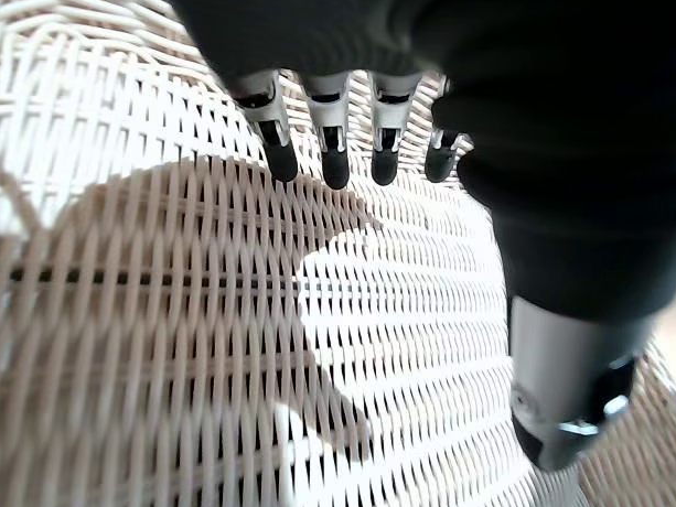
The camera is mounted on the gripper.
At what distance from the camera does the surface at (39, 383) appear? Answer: 83 mm.
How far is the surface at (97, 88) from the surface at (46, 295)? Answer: 76 mm.
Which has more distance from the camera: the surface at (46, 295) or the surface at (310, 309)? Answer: The surface at (310, 309).
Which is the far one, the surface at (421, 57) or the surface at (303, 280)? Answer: The surface at (303, 280).
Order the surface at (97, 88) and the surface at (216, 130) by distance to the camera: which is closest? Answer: The surface at (97, 88).
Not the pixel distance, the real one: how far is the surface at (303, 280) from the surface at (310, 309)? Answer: 12 mm.
